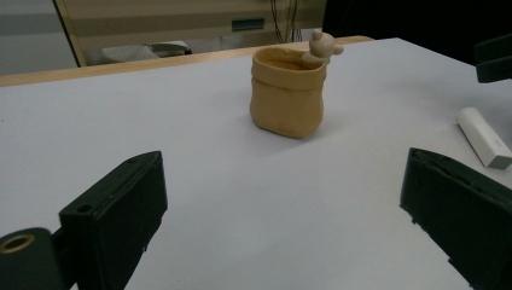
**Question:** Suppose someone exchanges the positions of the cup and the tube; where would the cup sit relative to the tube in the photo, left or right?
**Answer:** right

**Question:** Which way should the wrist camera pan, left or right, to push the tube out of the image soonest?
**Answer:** left

